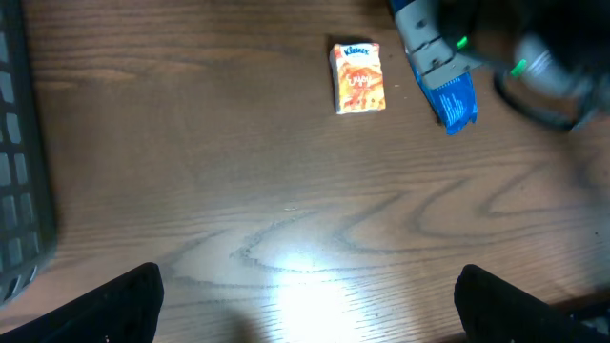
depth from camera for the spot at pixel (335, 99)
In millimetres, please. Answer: 366 millimetres
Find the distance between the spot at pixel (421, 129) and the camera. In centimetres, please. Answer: 38 centimetres
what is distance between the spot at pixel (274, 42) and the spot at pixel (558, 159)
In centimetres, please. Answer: 41 centimetres
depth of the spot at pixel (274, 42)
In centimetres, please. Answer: 35 centimetres
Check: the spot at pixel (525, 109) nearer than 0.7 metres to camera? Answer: Yes
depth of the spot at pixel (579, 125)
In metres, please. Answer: 0.41 metres
